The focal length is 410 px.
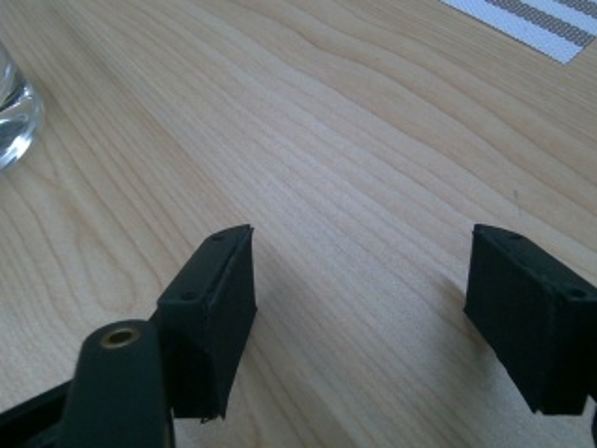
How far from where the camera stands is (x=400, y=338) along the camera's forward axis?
0.11 m

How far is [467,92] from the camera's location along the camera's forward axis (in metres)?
0.15

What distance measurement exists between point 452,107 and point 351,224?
0.215 ft

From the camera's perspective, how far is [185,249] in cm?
12.9

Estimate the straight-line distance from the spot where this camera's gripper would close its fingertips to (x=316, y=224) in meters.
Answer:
0.02

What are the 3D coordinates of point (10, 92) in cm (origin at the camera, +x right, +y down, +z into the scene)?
(-10.0, -4.6, 14.8)

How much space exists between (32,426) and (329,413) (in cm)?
6.4

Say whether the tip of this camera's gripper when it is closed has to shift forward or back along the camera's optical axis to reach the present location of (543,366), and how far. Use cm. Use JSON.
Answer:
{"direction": "back", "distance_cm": 4.5}

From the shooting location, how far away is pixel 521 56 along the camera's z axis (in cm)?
16.2

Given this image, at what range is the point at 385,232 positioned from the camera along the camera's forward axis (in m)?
0.13

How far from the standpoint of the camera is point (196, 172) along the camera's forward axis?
0.14m

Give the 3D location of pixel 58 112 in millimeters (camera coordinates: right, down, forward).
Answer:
(-93, -43, 163)

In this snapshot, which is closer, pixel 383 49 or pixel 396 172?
pixel 396 172

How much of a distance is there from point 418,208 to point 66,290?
0.364 ft

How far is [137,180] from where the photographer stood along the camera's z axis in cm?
14.4

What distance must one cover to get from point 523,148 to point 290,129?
0.09 metres

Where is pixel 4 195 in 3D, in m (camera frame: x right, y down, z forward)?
(-0.100, -0.010, 0.145)

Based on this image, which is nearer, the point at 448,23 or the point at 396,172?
the point at 396,172

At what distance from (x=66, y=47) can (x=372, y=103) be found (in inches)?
5.37

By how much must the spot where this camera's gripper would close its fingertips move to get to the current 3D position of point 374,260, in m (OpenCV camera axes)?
(0.006, 0.005, 0.011)

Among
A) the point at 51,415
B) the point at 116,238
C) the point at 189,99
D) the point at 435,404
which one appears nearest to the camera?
the point at 51,415

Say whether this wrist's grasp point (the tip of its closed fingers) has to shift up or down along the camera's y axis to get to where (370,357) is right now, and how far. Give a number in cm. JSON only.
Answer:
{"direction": "down", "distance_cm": 3.0}

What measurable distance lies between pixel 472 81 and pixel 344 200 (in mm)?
78

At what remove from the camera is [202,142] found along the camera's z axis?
151mm

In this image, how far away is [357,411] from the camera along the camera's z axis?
10.2 cm

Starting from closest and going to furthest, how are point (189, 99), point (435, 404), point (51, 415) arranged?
point (51, 415), point (435, 404), point (189, 99)

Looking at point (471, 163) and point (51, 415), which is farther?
point (471, 163)
